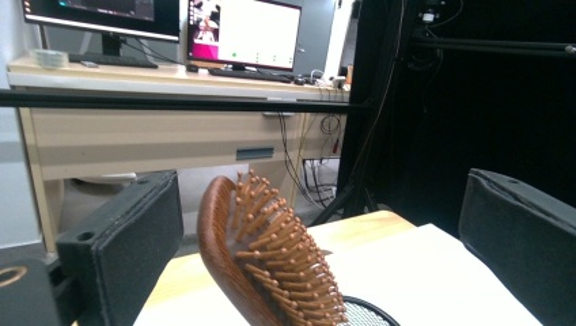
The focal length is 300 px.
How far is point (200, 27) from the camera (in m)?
1.492
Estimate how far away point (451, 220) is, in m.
1.331
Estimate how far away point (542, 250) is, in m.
0.067
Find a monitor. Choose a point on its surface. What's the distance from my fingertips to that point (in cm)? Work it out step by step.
Where the fingertips would meet: pixel (313, 182), depth ≈ 11.4 cm
Monitor: pixel (242, 30), depth ≈ 158.2 cm
Ahead = object depth - fingertip depth = 158.2 - 11.4 = 146.8 cm
Right of the fingertips ≈ -25.9 cm
Down from the fingertips ≈ -72.0 cm
Total distance = sqrt(ahead^2 + right^2 + down^2) = sqrt(146.8^2 + (-25.9)^2 + (-72.0)^2) = 165.5 cm
